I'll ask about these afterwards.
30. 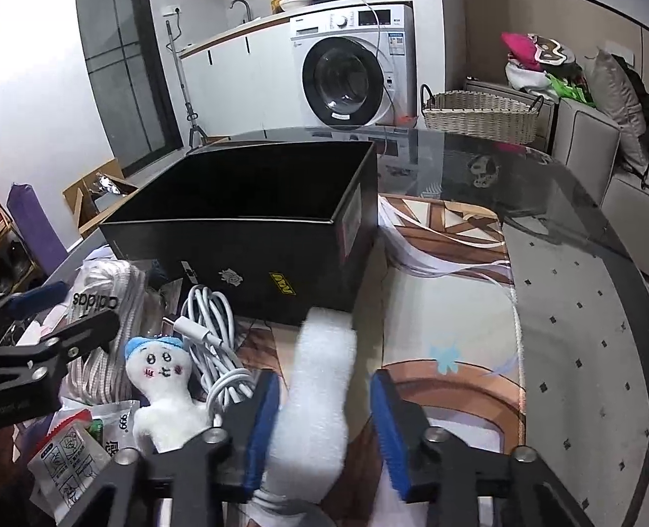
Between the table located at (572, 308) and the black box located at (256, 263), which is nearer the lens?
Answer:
The black box located at (256, 263) and the table located at (572, 308) differ in depth, and the closer of them is the black box.
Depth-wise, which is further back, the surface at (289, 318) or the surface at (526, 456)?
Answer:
Between the surface at (289, 318) and the surface at (526, 456), the more distant from the lens is the surface at (289, 318).
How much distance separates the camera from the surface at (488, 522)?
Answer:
The distance from the camera to the surface at (488, 522) is 79 mm.
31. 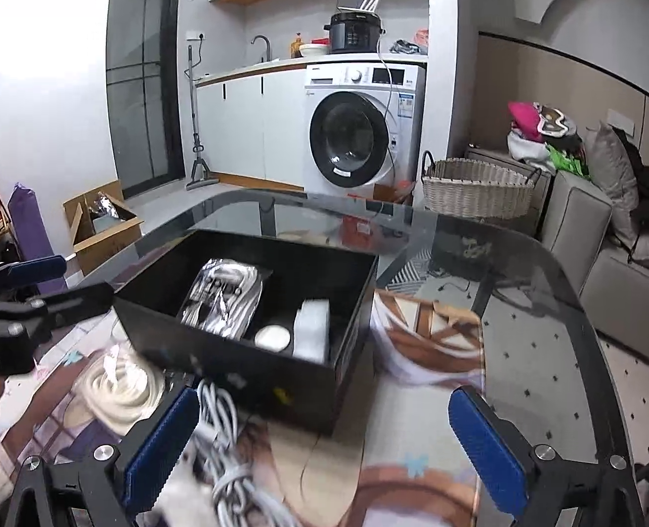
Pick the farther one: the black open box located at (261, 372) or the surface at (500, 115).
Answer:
Of the two, the black open box located at (261, 372) and the surface at (500, 115), the farther is the surface at (500, 115).
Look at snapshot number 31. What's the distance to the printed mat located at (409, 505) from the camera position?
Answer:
Seen from the camera, the printed mat located at (409, 505) lies at a depth of 131 mm.
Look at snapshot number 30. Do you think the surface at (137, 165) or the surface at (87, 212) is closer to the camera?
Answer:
In the depth comparison of the surface at (137, 165) and the surface at (87, 212), the closer one is the surface at (87, 212).
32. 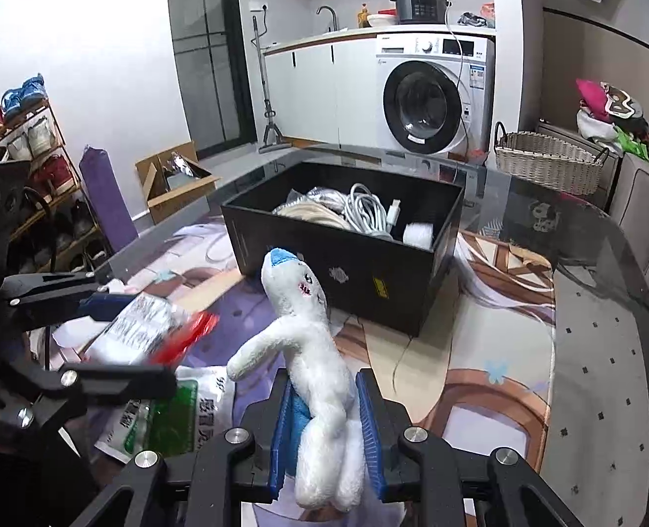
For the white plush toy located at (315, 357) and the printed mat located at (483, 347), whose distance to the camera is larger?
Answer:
Comparing the printed mat located at (483, 347) and the white plush toy located at (315, 357), the more distant object is the printed mat.
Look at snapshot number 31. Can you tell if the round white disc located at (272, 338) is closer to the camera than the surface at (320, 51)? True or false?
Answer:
True.
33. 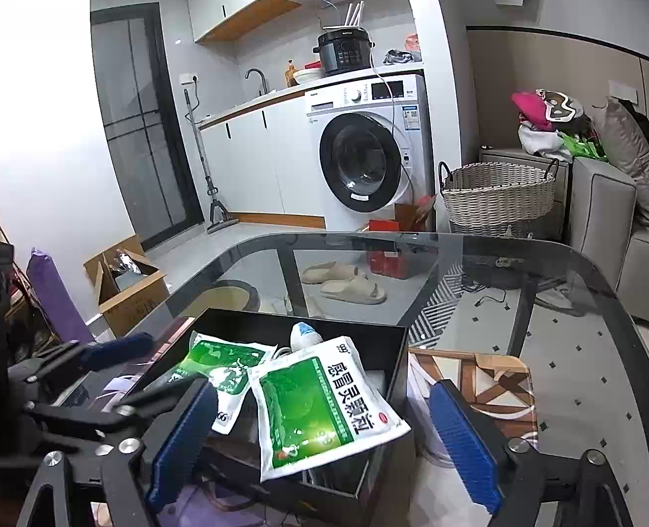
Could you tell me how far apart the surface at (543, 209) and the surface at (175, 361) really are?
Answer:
Straight-line distance, the surface at (543, 209) to the surface at (175, 361): 1201 mm.
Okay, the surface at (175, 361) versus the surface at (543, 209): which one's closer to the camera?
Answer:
Comparing the surface at (175, 361) and the surface at (543, 209), the smaller distance from the camera belongs to the surface at (175, 361).
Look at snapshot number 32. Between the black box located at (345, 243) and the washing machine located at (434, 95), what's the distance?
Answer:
The distance separating the black box located at (345, 243) and the washing machine located at (434, 95) is roughly 1444 mm.
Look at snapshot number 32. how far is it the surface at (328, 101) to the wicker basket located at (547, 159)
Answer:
Straight-line distance, the surface at (328, 101) to the wicker basket located at (547, 159): 1480 mm.
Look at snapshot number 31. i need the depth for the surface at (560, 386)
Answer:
Along the camera's viewing axis, the surface at (560, 386) is 202 mm out.
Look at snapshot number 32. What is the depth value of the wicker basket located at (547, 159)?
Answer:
Looking through the camera, the wicker basket located at (547, 159) is about 792 mm away.
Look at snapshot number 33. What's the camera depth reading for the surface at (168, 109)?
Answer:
Seen from the camera, the surface at (168, 109) lies at a depth of 1931 mm.
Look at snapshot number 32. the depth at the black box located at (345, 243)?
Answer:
The camera sees the black box located at (345, 243) at a depth of 197 mm.
